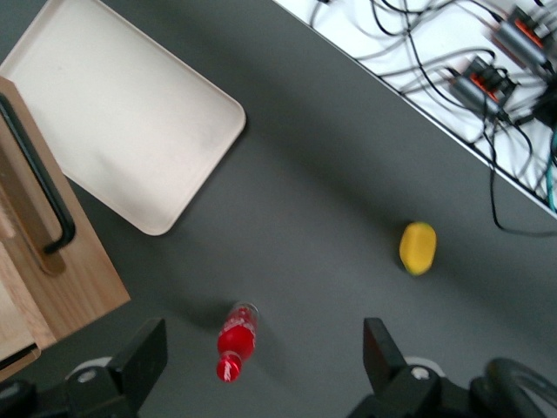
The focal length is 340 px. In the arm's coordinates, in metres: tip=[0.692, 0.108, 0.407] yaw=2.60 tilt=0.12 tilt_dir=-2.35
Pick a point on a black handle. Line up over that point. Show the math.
Black handle: pixel (12, 121)
Spot straight below the gripper: (271, 238)
Offset right in the image ~ -0.224 m
Offset up in the image ~ 0.135 m
Image right, in the arm's axes = (cos(yaw), sin(yaw)) = (cos(2.60), sin(2.60)) = (-0.857, 0.516)
Image up, in the arm's axes = (-sin(yaw), cos(yaw)) = (-0.516, -0.857)
Move = offset right * image right + offset up * image up = -0.224 * (-0.857, 0.516) + 0.135 * (-0.516, -0.857) = (0.122, -0.231) m
New position = tip + move = (0.692, 0.108) + (0.122, -0.231) = (0.814, -0.123) m
Length of the move = sqrt(0.122**2 + (-0.231)**2) = 0.261 m
Lined up already (within 0.02 m)? 0.261 >= 0.02, so no
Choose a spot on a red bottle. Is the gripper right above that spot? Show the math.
Red bottle: pixel (237, 337)
Spot straight below the gripper: (271, 238)
Offset right in the image ~ -0.047 m
Offset up in the image ~ -0.119 m
Image right, in the arm's axes = (cos(yaw), sin(yaw)) = (cos(2.60), sin(2.60)) = (-0.857, 0.516)
Image up, in the arm's axes = (-sin(yaw), cos(yaw)) = (-0.516, -0.857)
Move = offset right * image right + offset up * image up = -0.047 * (-0.857, 0.516) + (-0.119) * (-0.516, -0.857) = (0.102, 0.078) m
New position = tip + move = (0.692, 0.108) + (0.102, 0.078) = (0.794, 0.186) m
Length of the move = sqrt(0.102**2 + 0.078**2) = 0.128 m
Lined up (within 0.02 m)? 0.128 >= 0.02, so no
